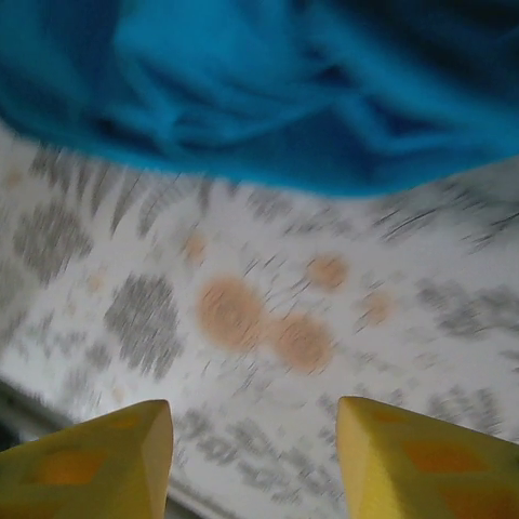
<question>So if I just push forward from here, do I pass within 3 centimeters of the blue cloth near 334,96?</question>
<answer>No</answer>
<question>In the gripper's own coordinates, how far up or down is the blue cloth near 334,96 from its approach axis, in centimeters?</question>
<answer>Up by 6.0 centimeters</answer>
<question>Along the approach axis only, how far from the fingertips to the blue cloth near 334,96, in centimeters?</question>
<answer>10.8 centimeters</answer>
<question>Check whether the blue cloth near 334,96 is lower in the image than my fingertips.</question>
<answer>No</answer>
